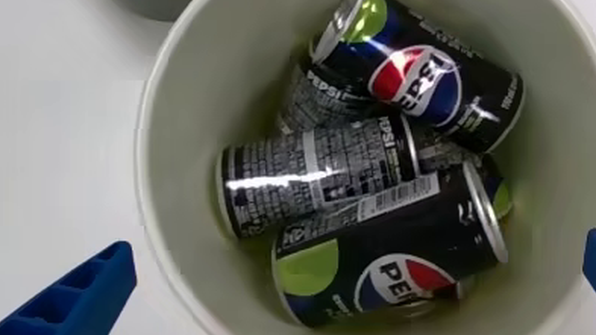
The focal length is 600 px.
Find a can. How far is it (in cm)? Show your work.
Position in the image: (422, 237)
Opposite edges: (277, 290), (492, 211)
Span in pixels = sqrt((492 - 277)**2 + (290 - 211)**2) = 229 px
True span ~ 10.9 cm
Depth = focal length * true span / span in pixels = 600 * 10.9 / 229 = 28.6 cm
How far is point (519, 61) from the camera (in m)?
0.320
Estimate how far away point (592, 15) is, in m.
0.495
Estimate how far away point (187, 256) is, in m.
0.255
